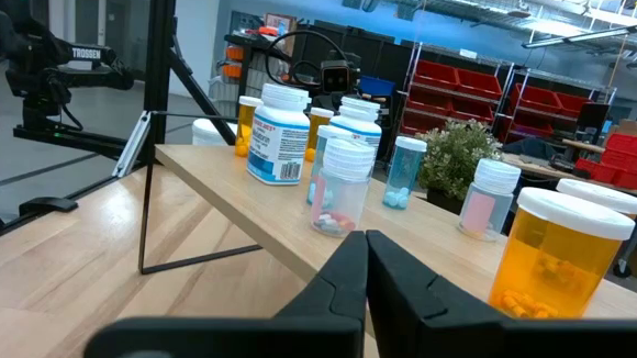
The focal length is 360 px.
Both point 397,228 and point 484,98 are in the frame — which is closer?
point 397,228

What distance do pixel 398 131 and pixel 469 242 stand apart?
4184mm

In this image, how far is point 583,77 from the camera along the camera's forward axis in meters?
4.49

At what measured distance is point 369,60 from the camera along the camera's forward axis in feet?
13.83

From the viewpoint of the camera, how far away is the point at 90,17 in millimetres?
4497

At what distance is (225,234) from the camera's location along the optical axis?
0.52 m

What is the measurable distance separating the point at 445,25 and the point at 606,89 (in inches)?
84.35

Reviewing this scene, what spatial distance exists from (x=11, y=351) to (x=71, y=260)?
0.13 meters

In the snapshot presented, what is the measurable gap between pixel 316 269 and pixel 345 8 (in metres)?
4.99

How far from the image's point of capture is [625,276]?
278.5 centimetres

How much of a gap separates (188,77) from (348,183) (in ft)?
1.94

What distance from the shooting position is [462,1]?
175.47 inches

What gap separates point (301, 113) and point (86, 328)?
0.26 meters

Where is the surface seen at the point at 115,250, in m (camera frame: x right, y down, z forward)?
(-0.240, 0.085, 0.423)

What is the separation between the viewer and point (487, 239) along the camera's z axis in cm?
27.7

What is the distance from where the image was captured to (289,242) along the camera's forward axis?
0.691 feet

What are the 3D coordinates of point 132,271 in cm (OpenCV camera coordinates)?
(-20.3, 10.2, 39.1)

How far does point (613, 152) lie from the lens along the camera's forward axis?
2.46m

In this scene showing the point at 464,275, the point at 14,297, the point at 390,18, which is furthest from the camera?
the point at 390,18

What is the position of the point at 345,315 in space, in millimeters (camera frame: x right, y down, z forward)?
(4, 22, 57)

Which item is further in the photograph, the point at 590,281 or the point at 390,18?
the point at 390,18

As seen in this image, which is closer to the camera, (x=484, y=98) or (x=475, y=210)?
(x=475, y=210)

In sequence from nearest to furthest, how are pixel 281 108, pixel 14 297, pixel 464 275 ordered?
pixel 464 275
pixel 281 108
pixel 14 297
